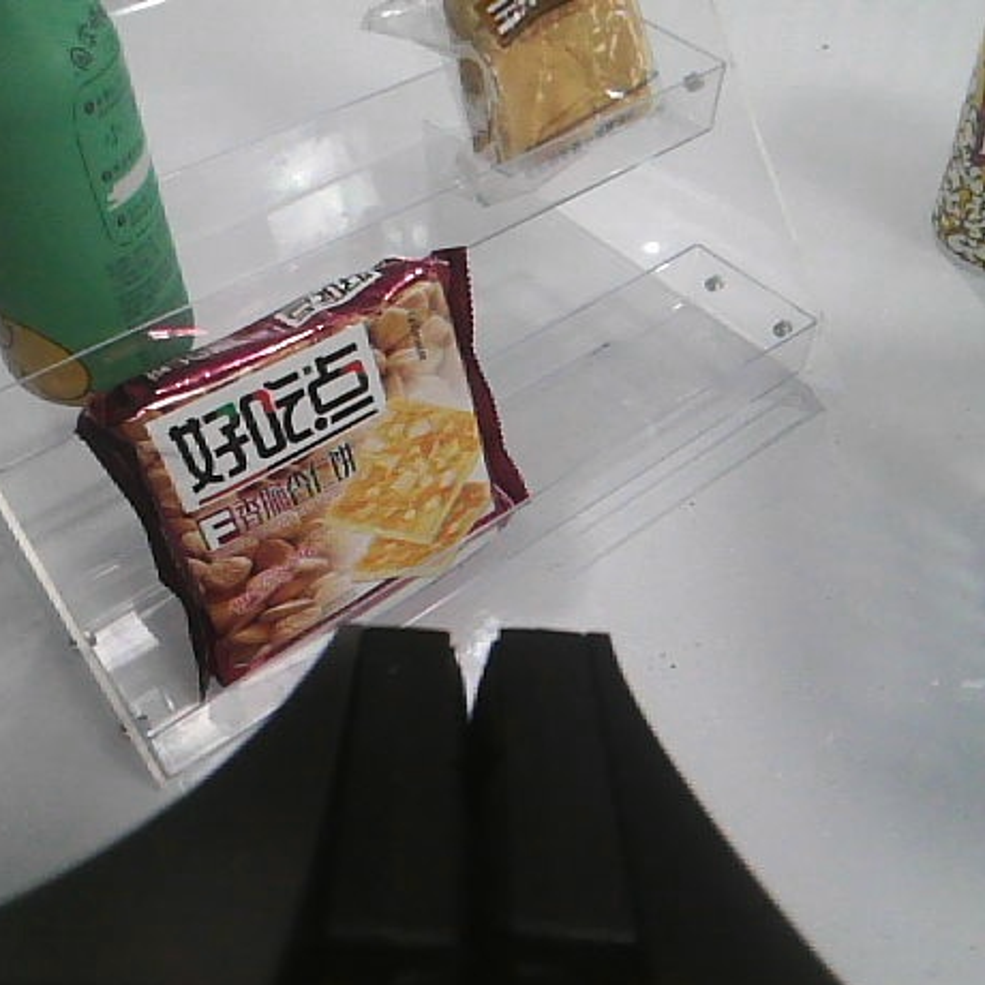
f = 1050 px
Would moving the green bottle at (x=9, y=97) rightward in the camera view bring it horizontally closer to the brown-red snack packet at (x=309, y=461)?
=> yes
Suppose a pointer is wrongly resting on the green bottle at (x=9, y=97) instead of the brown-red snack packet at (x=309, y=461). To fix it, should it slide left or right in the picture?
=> right
